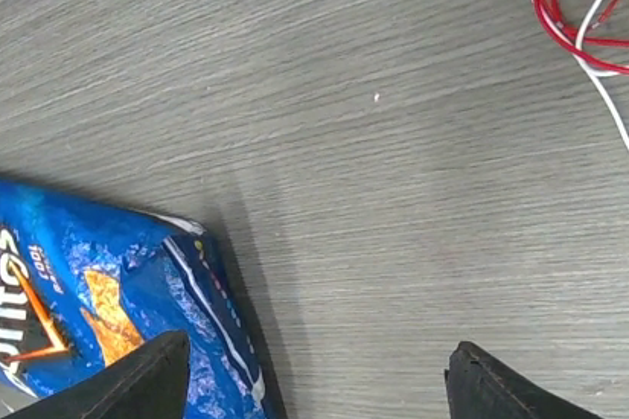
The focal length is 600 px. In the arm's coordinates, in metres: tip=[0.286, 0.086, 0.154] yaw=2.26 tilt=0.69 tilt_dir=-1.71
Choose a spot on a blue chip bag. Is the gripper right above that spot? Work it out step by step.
Blue chip bag: at (52, 284)
Where the gripper would land: (474, 214)
Offset right in the picture ≈ -0.262 m
Offset up in the picture ≈ -0.079 m
Picture right, in the arm's axes = (cos(yaw), sin(yaw)) = (cos(2.26), sin(2.26)) = (-0.636, 0.772)
Picture up, in the arm's axes = (-sin(yaw), cos(yaw)) = (-0.772, -0.636)
Move = offset right · picture right + offset up · picture up = -0.262 · (-0.636, 0.772) + (-0.079) · (-0.772, -0.636) = (0.228, -0.152) m
Goal = tip + move = (0.286, 0.086) + (0.228, -0.152) = (0.514, -0.066) m
Distance to move = √(0.228² + (-0.152)²) = 0.274 m
Lined up (within 0.02 m)? 0.274 ≥ 0.02, so no
